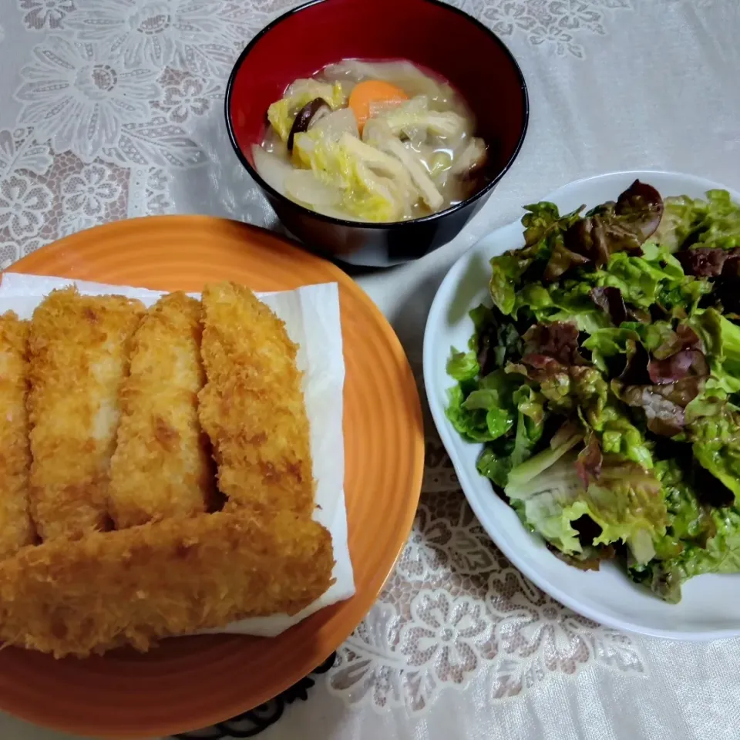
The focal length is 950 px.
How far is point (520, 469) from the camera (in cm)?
34.2
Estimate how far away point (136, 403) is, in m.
0.342
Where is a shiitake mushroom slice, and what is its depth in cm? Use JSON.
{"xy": [305, 119], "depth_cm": 38.7}
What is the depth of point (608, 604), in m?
0.328
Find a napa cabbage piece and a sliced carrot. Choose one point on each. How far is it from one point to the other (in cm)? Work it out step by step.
Napa cabbage piece: at (357, 176), depth ≈ 37.6 cm
Sliced carrot: at (372, 97), depth ≈ 40.5 cm
Offset across the image ≈ 4.0 cm
Depth offset = 40.5 − 37.6 = 2.9 cm
Total distance = √(offset across the image² + depth offset²) = √(4.0² + 2.9²) = 4.9 cm
